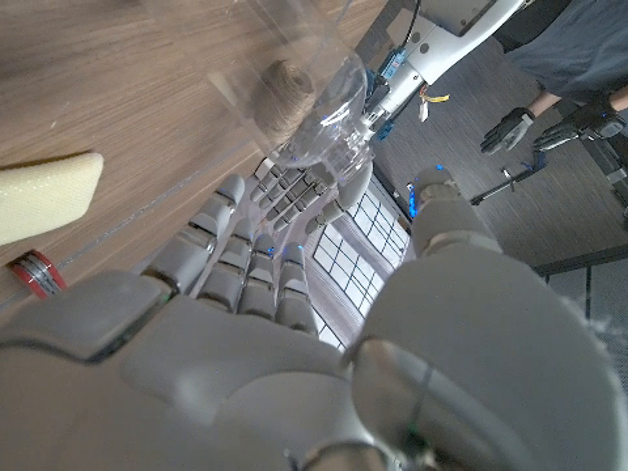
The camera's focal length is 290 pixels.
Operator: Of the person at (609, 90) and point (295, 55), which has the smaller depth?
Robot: point (295, 55)
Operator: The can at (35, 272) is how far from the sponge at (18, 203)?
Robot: 12.3 centimeters
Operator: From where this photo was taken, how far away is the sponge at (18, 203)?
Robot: 19.3 centimeters
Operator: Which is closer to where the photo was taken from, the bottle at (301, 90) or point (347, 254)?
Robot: the bottle at (301, 90)
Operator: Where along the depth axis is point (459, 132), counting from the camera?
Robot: 191.6 centimeters
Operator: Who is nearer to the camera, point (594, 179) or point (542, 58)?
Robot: point (542, 58)
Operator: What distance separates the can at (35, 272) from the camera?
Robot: 27.4 centimeters
